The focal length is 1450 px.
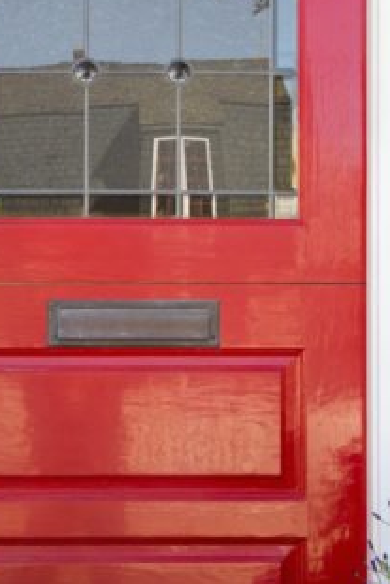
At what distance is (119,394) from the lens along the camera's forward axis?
3298 millimetres

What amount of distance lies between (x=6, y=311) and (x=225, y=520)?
2.25 feet

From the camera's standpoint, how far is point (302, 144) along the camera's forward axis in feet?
10.9

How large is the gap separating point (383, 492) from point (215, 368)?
46 centimetres

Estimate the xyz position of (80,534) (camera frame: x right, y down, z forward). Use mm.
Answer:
(-260, 548, 3282)

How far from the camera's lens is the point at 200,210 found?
3329 millimetres

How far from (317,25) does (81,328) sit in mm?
875

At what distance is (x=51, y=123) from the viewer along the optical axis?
3301 millimetres

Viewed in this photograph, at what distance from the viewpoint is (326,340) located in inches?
131

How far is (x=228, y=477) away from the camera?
3.33 m

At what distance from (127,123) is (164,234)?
0.27 meters

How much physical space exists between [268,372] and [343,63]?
28.5 inches

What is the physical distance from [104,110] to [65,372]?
1.99 ft

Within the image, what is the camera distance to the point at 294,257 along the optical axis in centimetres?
333

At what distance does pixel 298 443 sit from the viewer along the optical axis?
3.33 m

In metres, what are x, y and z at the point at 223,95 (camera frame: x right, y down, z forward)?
(0.06, -0.45, 3.33)

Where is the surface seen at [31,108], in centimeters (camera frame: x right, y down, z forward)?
(-37, -42, 330)

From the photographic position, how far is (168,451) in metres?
3.31
